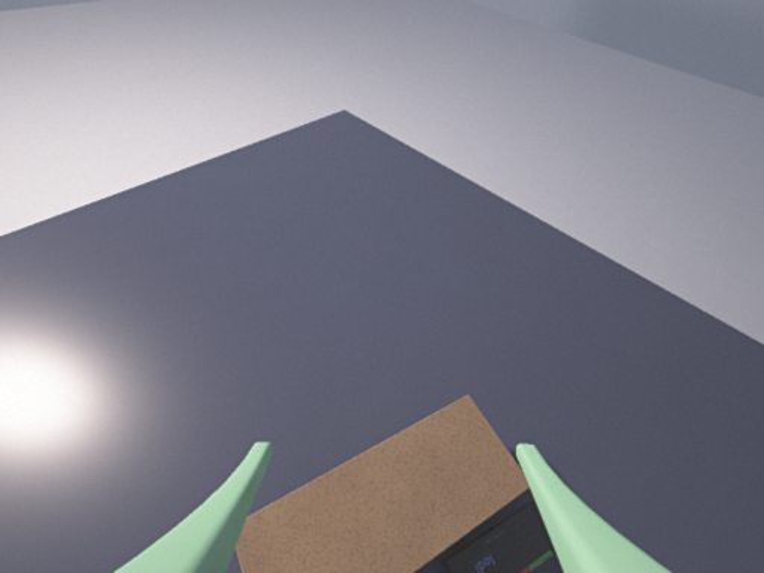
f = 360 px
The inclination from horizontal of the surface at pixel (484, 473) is 0 deg.
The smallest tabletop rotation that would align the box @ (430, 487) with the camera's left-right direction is 29 deg.
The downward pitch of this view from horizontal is 50 deg.
